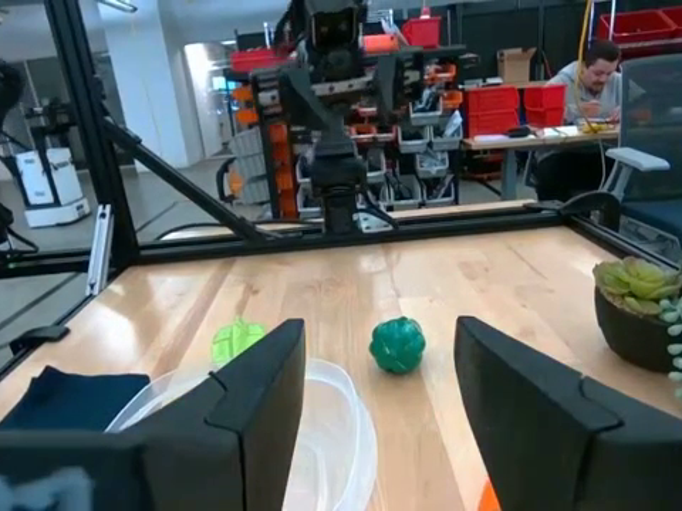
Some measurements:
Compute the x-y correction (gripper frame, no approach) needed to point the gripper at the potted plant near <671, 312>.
9.5 inches right, then 4.1 inches down
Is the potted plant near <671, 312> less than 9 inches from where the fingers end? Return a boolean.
False
